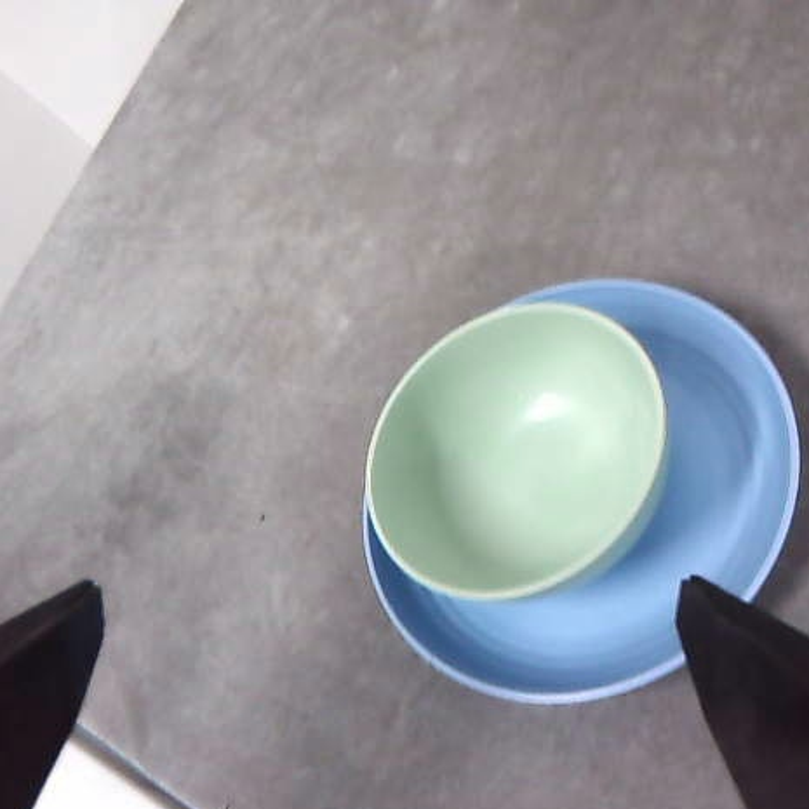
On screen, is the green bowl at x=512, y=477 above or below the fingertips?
In the photo, the green bowl at x=512, y=477 is above the fingertips.
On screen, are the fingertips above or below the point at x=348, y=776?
In the shot, the fingertips are above the point at x=348, y=776.
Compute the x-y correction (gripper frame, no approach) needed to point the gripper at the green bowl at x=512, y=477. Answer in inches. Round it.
Go 2 inches right and 4 inches down.
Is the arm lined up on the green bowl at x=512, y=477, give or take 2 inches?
No
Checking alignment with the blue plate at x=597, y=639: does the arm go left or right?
Right, as far as I can tell.
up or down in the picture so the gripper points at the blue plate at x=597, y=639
That's a move down.
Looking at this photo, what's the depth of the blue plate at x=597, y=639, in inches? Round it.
Its depth is about 13 inches.
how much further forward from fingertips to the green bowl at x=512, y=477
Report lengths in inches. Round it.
About 10 inches along the axis.
